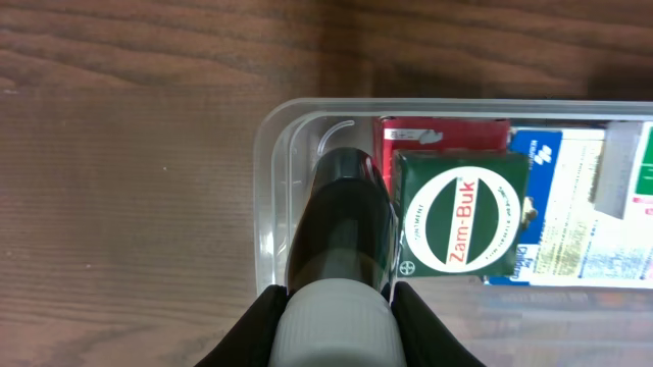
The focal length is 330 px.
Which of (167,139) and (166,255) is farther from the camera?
(166,255)

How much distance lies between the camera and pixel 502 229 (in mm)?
160

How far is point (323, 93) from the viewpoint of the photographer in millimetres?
208

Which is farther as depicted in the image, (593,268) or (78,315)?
(78,315)

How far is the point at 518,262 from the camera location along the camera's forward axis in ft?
0.67

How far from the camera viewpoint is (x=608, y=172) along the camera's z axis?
0.18 m

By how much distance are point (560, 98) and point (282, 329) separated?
0.733ft

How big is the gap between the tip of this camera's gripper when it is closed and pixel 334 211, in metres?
0.03

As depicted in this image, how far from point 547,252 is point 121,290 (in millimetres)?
298

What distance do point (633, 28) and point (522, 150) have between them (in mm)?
103

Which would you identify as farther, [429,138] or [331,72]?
[331,72]

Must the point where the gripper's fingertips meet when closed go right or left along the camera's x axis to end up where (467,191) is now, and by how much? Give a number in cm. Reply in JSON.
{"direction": "right", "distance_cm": 6.6}

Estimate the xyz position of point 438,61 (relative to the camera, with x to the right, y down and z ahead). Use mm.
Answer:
(67, -75, 202)

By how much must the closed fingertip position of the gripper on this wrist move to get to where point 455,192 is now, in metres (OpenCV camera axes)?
(0.060, -0.030, 0.059)

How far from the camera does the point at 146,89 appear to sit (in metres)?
0.21

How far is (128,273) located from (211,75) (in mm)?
160

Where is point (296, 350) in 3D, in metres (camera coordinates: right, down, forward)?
(-0.006, 0.033, 0.065)

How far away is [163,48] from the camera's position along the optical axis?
0.20 meters

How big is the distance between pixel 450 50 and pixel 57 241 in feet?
0.98

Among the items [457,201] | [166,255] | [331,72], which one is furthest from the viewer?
[166,255]

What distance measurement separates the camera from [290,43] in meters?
0.20

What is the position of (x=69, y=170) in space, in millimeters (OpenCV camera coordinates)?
(-176, -9, 223)

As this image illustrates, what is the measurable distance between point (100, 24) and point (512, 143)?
0.826 feet

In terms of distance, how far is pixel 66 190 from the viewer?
227 millimetres

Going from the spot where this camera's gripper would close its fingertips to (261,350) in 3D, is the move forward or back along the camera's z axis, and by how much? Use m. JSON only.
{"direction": "back", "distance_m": 0.029}

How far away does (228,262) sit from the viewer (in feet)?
0.79

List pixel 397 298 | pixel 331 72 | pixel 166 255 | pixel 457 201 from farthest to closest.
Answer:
pixel 166 255, pixel 331 72, pixel 457 201, pixel 397 298
